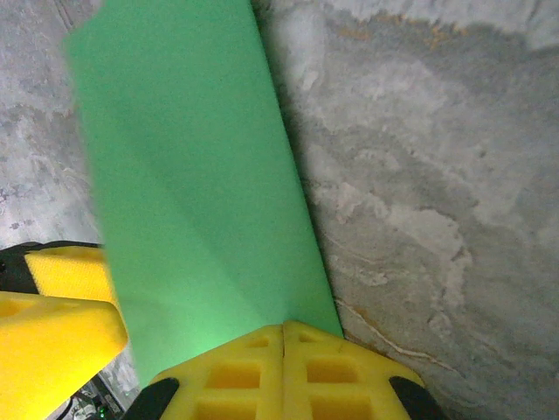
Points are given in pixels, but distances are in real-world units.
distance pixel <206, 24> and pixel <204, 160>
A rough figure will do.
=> Straight line: 3 cm.
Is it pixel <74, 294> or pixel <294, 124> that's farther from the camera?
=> Looks like pixel <74, 294>.
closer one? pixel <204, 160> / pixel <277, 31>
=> The closer one is pixel <277, 31>.
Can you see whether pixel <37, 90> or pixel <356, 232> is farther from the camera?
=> Farther: pixel <37, 90>
